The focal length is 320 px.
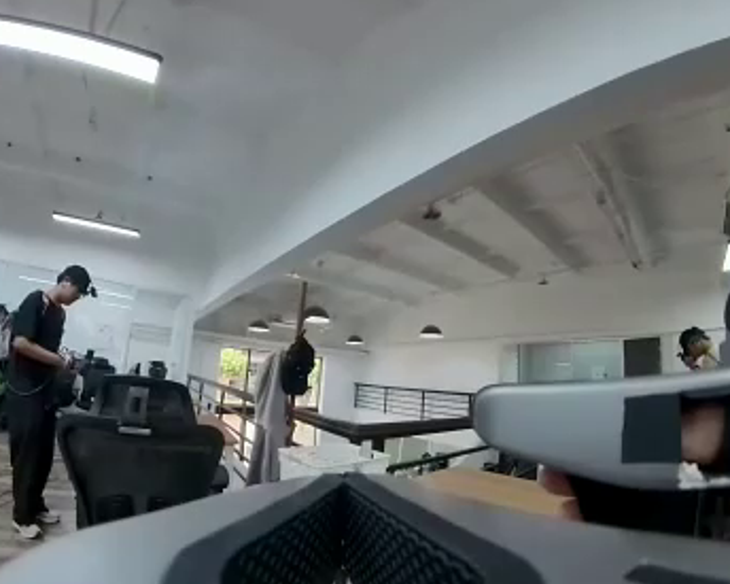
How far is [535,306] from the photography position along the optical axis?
6173 mm

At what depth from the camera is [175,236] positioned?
500.8 centimetres

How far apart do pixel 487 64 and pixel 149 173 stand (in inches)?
169.57

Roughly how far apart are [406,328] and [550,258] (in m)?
3.523

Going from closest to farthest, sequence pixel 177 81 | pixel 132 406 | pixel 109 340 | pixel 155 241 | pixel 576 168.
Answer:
pixel 132 406 → pixel 177 81 → pixel 576 168 → pixel 109 340 → pixel 155 241

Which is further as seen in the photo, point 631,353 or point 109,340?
point 631,353

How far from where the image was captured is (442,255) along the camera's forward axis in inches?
231.70

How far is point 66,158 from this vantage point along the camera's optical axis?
3.151m

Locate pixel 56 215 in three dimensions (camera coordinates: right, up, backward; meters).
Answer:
(-3.924, 1.080, -3.043)

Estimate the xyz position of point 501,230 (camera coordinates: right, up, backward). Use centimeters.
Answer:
(212.0, 97.1, -478.0)

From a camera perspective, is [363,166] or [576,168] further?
[576,168]

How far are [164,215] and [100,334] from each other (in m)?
2.236

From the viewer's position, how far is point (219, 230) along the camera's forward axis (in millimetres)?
4794

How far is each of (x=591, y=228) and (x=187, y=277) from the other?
6.615 metres

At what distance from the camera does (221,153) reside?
3.517 m

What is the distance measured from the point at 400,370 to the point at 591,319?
4222 mm

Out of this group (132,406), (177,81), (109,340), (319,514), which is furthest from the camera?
(109,340)

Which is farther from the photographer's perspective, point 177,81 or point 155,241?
point 155,241

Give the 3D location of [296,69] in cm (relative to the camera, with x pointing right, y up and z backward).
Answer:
(-56.5, 194.4, -245.4)

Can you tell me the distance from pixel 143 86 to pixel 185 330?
3861 millimetres

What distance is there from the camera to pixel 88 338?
388.9cm

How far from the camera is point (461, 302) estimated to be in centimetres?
715.0

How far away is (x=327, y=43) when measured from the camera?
2218 mm
